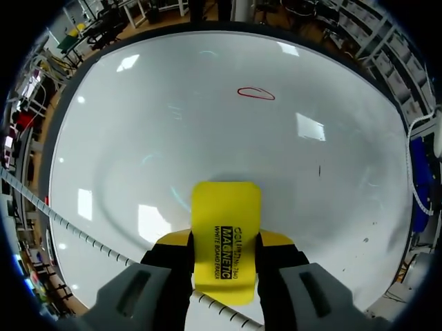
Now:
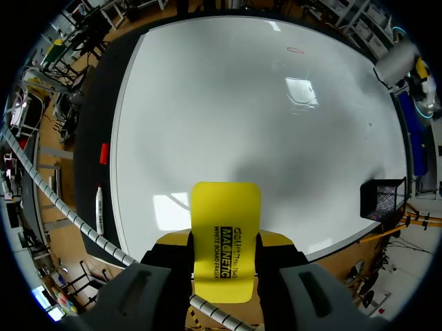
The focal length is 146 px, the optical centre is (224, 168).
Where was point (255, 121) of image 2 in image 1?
[123, 247]
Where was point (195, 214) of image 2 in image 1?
moved
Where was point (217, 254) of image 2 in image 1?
moved
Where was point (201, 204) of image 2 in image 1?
moved
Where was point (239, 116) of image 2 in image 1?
[109, 233]
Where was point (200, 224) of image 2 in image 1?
moved
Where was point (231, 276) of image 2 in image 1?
moved
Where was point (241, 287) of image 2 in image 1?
moved
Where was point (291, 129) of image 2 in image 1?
hidden
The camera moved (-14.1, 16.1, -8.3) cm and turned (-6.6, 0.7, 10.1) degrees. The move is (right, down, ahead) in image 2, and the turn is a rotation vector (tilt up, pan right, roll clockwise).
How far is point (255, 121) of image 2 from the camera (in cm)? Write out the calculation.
Match in image 1: (123, 247)
Lens distortion: too large to triangulate
Estimated depth: about 20.4 cm
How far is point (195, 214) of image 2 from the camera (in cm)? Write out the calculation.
Match in image 1: it moved, so can't triangulate
Estimated depth: about 9.1 cm
